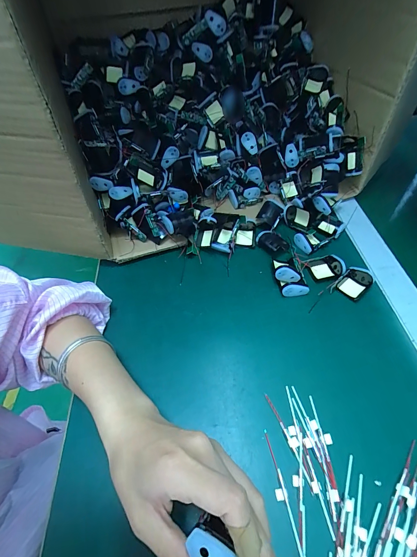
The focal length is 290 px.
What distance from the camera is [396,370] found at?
0.323 metres

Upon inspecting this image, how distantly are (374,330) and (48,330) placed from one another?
37.8 cm

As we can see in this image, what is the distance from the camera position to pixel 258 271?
423 mm

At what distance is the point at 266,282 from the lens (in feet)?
1.350

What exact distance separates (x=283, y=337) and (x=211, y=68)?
447 mm

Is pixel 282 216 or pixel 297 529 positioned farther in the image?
pixel 282 216

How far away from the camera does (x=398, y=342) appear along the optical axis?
1.127ft

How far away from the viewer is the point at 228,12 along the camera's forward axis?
45.7 centimetres

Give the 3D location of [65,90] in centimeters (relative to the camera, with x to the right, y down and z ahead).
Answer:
(-22.2, -29.2, 44.7)

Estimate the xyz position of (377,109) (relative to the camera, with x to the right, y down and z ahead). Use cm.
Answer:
(24.9, -24.8, 42.2)

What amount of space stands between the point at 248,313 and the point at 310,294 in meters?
0.088

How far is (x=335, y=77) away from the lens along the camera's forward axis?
0.480 meters

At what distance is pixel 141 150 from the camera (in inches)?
17.21

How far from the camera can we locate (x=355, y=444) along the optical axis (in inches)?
10.97

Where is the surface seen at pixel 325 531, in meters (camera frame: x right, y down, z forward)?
(0.097, 0.210, 0.239)

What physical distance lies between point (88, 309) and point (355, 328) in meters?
0.330

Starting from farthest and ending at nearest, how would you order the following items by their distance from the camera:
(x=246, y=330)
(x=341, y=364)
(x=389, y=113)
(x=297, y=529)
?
1. (x=389, y=113)
2. (x=246, y=330)
3. (x=341, y=364)
4. (x=297, y=529)

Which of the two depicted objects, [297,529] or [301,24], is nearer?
[297,529]

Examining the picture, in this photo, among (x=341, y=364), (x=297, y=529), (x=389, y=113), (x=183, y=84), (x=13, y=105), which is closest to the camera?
(x=297, y=529)

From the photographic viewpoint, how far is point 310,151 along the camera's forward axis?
1.477 feet

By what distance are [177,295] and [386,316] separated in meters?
0.272

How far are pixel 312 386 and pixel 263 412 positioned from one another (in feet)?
0.205

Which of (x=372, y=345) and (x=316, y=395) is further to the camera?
(x=372, y=345)
